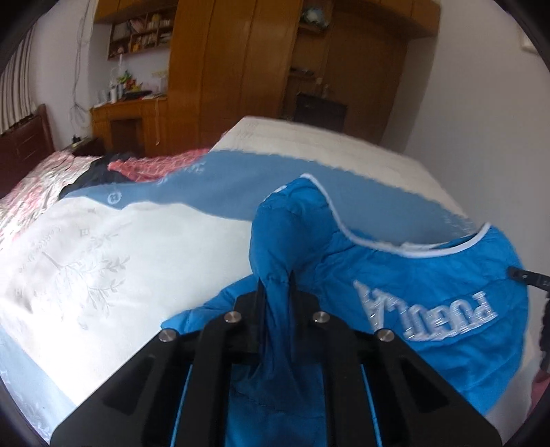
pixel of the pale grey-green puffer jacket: No pale grey-green puffer jacket in this image
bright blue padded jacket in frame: True
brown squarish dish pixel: Not in this picture
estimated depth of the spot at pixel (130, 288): 19.3 centimetres
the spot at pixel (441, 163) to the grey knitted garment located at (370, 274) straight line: Can't see any grey knitted garment
